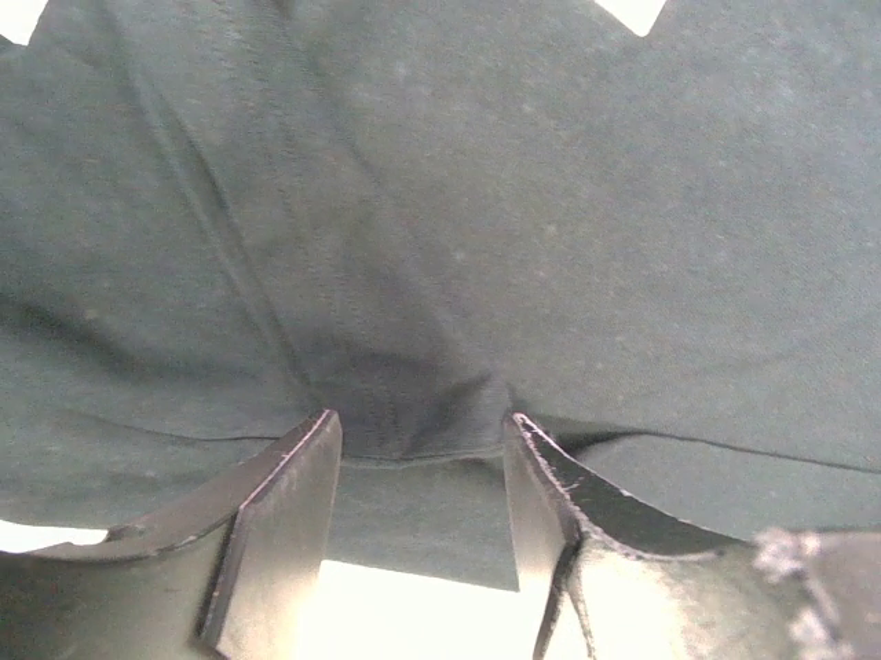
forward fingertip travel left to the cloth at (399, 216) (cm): 6.0
